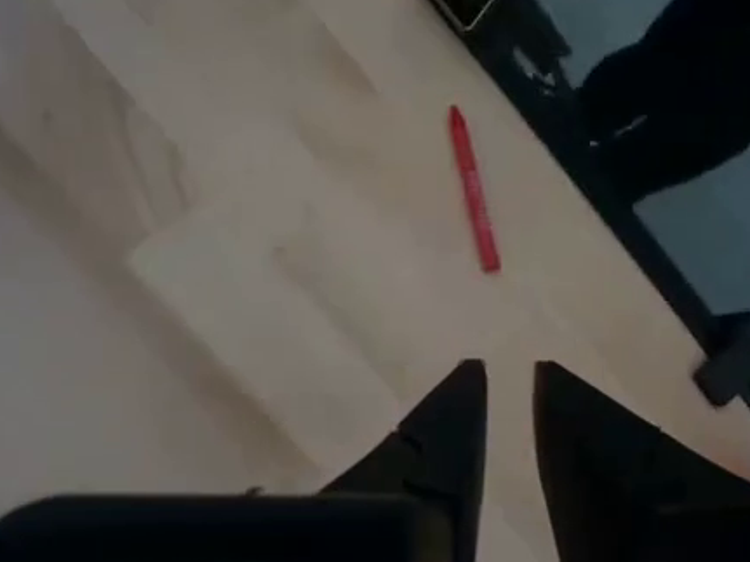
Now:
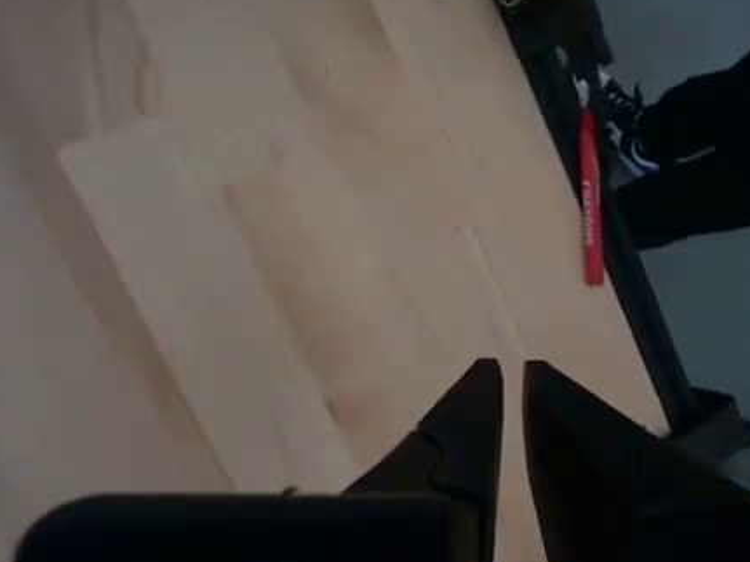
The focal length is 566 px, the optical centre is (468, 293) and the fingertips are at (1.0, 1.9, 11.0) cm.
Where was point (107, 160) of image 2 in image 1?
[169, 253]
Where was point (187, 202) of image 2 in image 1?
[245, 270]
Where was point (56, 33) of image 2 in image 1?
[97, 156]
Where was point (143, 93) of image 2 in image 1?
[183, 188]
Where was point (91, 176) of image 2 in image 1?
[161, 270]
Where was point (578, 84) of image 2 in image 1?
[545, 78]
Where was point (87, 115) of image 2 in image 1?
[141, 218]
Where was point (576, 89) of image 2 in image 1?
[544, 82]
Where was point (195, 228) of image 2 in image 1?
[259, 290]
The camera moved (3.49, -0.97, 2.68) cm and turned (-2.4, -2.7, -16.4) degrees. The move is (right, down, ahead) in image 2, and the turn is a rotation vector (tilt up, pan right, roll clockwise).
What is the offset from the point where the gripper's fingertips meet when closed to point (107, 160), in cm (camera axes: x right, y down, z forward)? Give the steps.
In image 1: (169, 253)
Lens distortion: small
With the camera's turn undone = (169, 253) rotated by (2.4, 2.7, 16.4) degrees = (226, 153)
Disparity in x = 226 - 107 = 119 px
Pixels from centre = 226 - 468 = -242 px
Depth = (focal length · move right - pixels from centre · move ahead) / disparity = (566 · 3.49 - (-242) · 2.68) / 119 = (1975.34 - (-648.56)) / 119 = 2623.9 / 119 = 22.0 cm
Right of the camera ≈ -14.2 cm
Down from the camera ≈ -5.3 cm
From the fingertips = (right, down, depth) - fingertips = (-14.2, -5.3, 22.0) - (1.0, 1.9, 11.0) = (-15.2, -7.2, 11.0) cm
Between the fingers? no
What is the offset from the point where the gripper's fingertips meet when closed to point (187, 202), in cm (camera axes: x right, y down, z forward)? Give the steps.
In image 1: (245, 270)
Lens distortion: small
With the camera's turn undone = (245, 270) rotated by (2.4, 2.7, 16.4) degrees = (293, 189)
Disparity in x = 293 - 187 = 106 px
Pixels from centre = 293 - 468 = -175 px
Depth = (focal length · move right - pixels from centre · move ahead) / disparity = (566 · 3.49 - (-175) · 2.68) / 106 = (1975.34 - (-469)) / 106 = 2444.34 / 106 = 23.1 cm
Right of the camera ≈ -11.6 cm
Down from the camera ≈ -3.8 cm
From the fingertips = (right, down, depth) - fingertips = (-11.6, -3.8, 23.1) - (1.0, 1.9, 11.0) = (-12.6, -5.7, 12.1) cm
Between the fingers? no
